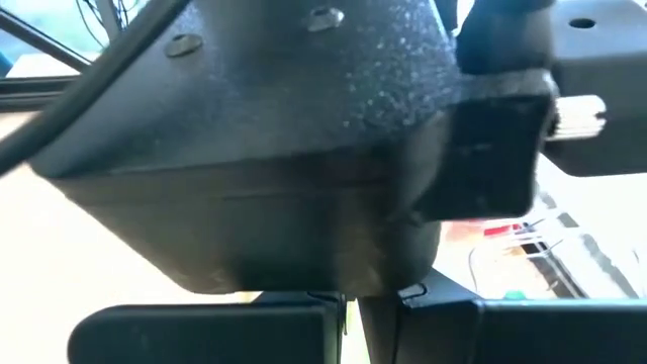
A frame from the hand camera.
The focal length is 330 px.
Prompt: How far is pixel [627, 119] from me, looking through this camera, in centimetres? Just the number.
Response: 7.3

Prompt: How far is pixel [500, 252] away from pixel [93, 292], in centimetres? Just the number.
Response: 45.7

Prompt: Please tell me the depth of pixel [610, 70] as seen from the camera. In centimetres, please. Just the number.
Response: 7.1

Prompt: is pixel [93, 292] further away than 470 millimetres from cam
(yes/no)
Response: No.

